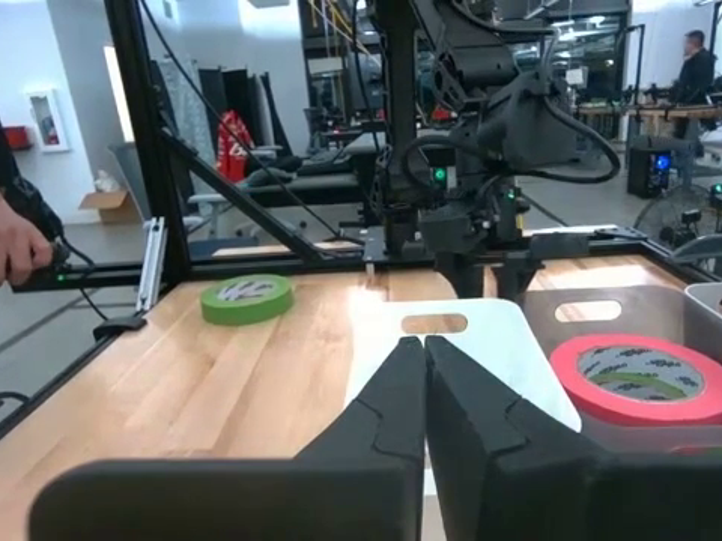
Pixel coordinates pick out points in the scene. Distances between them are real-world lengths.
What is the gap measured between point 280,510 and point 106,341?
2.096 ft

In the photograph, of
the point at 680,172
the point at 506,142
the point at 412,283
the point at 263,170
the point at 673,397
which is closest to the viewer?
the point at 673,397

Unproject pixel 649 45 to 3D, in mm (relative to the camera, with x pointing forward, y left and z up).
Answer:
(4333, -2633, 2054)

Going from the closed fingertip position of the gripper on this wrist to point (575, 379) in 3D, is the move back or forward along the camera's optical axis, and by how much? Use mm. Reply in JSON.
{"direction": "forward", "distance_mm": 229}

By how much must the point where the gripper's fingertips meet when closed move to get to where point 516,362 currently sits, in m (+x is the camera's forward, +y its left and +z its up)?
(0.226, -0.094, -0.045)

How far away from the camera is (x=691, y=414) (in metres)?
0.29

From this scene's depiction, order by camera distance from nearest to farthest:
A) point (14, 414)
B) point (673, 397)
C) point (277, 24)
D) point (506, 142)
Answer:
point (673, 397)
point (506, 142)
point (14, 414)
point (277, 24)

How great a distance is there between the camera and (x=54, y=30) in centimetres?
417.9

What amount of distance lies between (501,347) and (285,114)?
181.45 inches

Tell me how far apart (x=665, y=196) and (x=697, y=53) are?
1.80 m

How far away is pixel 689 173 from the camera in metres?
3.58

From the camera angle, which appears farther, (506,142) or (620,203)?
(620,203)

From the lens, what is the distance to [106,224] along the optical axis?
4.60 metres

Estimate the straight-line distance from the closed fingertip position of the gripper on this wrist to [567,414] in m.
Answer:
0.19

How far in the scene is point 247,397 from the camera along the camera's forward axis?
45.2 cm

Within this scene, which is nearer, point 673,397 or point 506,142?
point 673,397

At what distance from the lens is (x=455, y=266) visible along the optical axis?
479mm

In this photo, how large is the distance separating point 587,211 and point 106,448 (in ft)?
12.32

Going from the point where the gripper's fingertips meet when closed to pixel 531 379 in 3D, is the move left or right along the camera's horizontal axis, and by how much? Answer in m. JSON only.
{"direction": "right", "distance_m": 0.095}

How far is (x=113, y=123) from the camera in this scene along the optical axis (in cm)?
475.4

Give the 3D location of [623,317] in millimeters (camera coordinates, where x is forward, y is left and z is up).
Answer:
(416, -230, -41)

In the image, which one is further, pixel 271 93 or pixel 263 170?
pixel 271 93

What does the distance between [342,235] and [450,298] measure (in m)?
0.33

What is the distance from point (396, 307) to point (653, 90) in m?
4.63

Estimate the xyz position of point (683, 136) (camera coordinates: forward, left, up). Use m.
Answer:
(3.641, -2.486, 1.037)

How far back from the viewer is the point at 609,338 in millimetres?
385

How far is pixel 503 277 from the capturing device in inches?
17.62
